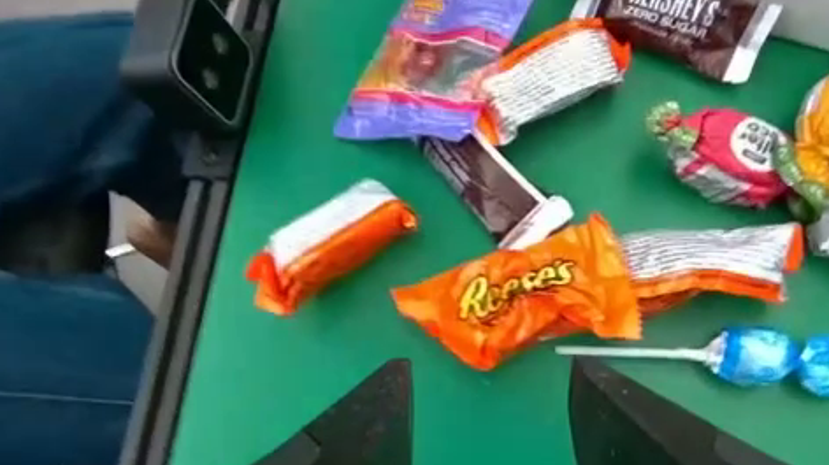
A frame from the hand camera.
* **side offset from the jaws to the blue lollipop seen at (768, 357) (inches; positive means right):** +4
* **forward distance from the jaw tips along the gripper's pointing direction to the blue lollipop seen at (768, 357) (inches):** 3
